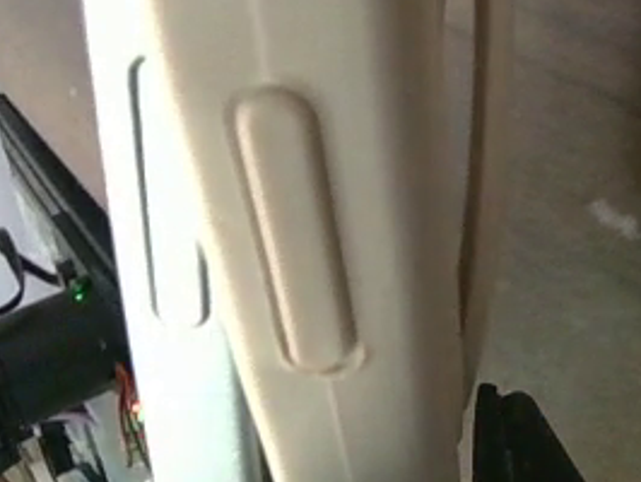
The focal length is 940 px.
Pixel (384, 345) sits 5.4 cm from the camera.
The estimated depth of pixel (13, 422) from the camera is 52.6 cm.
Looking at pixel (357, 328) and pixel (548, 234), the one further back is pixel (548, 234).
Looking at pixel (203, 157) and pixel (601, 266), the one further back is pixel (601, 266).
The distance between the lens and pixel (536, 51) is 13.5 cm.
